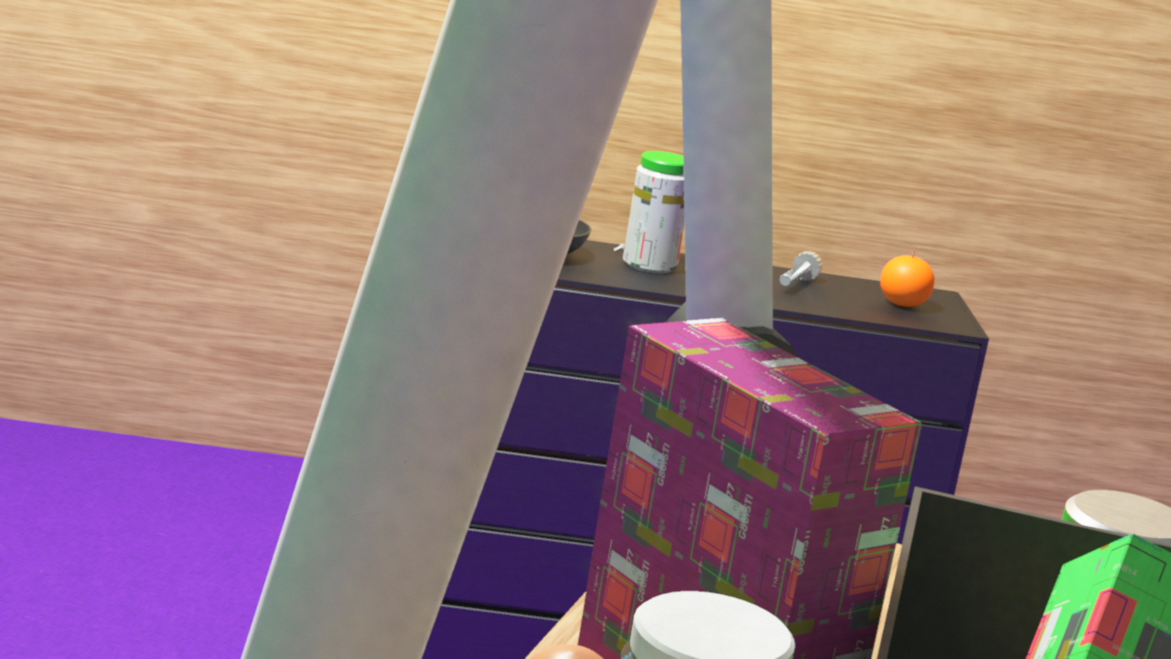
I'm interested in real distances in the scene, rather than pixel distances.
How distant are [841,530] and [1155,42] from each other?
235.1cm

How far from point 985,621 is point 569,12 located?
65.6 cm

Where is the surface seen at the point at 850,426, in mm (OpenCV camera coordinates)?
(124, 45, 902)

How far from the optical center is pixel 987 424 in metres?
3.259

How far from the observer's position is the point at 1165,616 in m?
0.849

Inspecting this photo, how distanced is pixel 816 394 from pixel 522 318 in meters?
0.408

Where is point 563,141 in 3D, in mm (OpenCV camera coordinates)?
(-6, -52, 528)

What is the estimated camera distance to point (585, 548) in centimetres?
254.6

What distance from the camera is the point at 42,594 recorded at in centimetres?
267.0

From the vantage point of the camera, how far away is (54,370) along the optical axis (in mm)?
3212

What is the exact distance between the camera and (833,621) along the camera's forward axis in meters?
0.934

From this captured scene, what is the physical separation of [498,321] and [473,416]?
3.1 cm

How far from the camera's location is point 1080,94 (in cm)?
308.6

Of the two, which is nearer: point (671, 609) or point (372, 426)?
point (372, 426)

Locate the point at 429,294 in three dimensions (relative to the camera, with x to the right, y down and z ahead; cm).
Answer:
(-4.4, -1.0, 54.2)

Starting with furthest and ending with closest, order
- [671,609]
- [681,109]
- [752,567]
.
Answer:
1. [681,109]
2. [752,567]
3. [671,609]

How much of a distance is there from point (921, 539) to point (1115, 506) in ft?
0.418

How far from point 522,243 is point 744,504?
1.386 ft

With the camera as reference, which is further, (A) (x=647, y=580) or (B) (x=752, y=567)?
(A) (x=647, y=580)

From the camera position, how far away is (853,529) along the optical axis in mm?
920

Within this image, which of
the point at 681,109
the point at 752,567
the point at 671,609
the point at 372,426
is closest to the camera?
the point at 372,426

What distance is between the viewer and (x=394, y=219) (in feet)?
1.796
